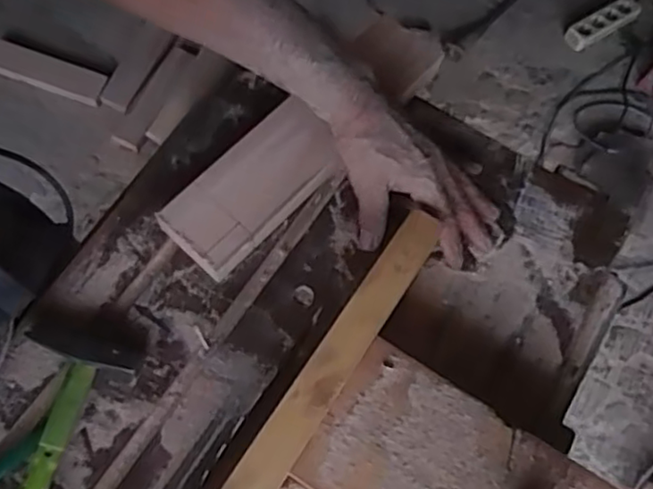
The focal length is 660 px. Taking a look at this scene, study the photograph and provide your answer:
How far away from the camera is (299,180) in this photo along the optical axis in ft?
1.82

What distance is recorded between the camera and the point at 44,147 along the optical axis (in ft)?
4.78

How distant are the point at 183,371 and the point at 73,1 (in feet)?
4.46

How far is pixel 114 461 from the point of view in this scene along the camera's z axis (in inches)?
19.82

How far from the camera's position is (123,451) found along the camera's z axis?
19.95 inches

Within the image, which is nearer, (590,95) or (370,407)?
(370,407)

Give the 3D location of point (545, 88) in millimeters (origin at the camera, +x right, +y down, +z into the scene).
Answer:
(520, -371, 1592)

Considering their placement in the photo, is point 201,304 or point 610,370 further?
point 610,370

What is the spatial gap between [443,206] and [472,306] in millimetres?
92

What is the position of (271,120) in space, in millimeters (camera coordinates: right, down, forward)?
(-48, -107, 570)

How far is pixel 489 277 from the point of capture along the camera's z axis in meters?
0.58

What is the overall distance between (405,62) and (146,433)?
39.2 cm

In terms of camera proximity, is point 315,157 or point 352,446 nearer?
point 352,446

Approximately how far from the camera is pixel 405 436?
0.47m

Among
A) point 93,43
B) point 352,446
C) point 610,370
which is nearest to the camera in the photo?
point 352,446

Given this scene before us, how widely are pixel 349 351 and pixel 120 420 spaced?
191mm

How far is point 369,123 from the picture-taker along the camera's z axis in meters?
0.52

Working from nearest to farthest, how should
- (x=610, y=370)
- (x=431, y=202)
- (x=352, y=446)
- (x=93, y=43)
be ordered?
(x=352, y=446) < (x=431, y=202) < (x=610, y=370) < (x=93, y=43)

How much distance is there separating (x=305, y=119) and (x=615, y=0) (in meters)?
1.41

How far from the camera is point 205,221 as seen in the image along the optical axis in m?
0.54

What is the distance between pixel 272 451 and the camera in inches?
18.10

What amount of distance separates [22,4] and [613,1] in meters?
1.45

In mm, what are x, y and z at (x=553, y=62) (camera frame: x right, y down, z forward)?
(548, -440, 1620)
